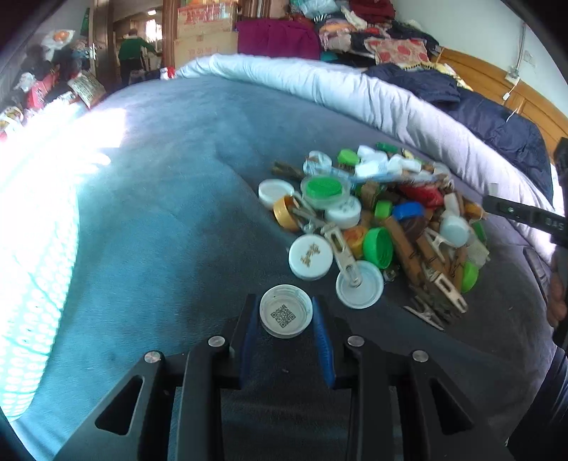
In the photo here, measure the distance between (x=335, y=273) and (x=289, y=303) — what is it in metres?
0.05

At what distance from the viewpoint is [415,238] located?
6.06 inches

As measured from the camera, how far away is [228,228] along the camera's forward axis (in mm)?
164

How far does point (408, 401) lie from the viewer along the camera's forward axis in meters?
0.05

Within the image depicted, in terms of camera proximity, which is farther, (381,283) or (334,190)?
(334,190)

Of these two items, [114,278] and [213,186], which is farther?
[213,186]

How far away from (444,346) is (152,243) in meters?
0.24

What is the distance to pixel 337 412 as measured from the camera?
0.09m

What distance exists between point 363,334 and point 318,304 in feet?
0.15

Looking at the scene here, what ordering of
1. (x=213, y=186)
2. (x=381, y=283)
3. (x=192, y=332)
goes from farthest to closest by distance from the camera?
1. (x=213, y=186)
2. (x=381, y=283)
3. (x=192, y=332)

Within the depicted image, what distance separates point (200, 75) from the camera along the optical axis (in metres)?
0.69

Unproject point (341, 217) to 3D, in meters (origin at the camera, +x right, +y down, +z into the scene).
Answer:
(0.043, -0.019, 0.160)

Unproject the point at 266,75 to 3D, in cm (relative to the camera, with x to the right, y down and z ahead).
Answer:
(-5.4, -50.5, 51.2)

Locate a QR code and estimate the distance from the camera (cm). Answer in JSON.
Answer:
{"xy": [284, 316], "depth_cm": 11.3}

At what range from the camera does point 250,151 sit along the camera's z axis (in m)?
0.26

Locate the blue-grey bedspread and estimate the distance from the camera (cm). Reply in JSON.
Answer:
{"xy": [170, 220], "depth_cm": 16.5}

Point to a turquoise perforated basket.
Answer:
(24, 283)

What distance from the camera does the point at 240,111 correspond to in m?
0.37

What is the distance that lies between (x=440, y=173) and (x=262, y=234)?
0.26 meters

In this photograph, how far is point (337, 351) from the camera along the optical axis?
0.07 m
